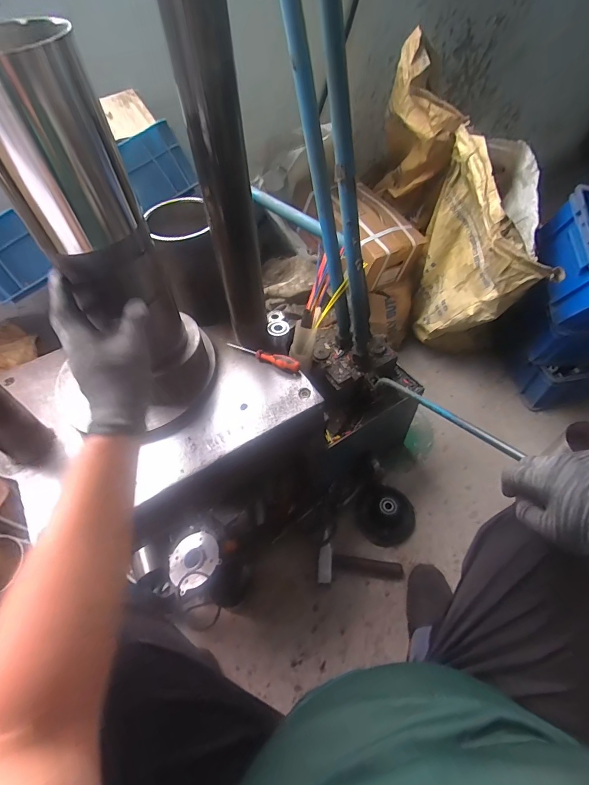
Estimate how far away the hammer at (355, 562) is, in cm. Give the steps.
Edges: (317, 577), (404, 571)
True span across the line of sight ≈ 20.2 cm
Span in the image = √((404 − 317)² + (577 − 571)²) = 87 px
Focal length ≈ 380 px
Distance = focal length × true span ÷ span in the image = 380 × 20.2 ÷ 87 = 88.2 cm
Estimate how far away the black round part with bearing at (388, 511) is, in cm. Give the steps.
Edges: (383, 484), (383, 547)
True span across the line of sight ≈ 15.3 cm
Span in the image = 547 − 484 = 63 px
Distance = focal length × true span ÷ span in the image = 380 × 15.3 ÷ 63 = 92.3 cm
